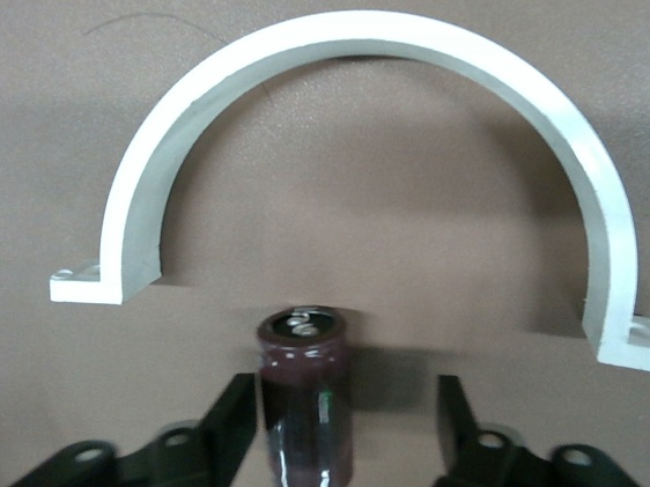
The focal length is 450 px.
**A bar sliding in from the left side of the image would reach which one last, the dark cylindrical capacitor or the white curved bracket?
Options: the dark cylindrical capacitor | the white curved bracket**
the white curved bracket

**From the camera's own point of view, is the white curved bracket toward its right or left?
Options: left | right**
right

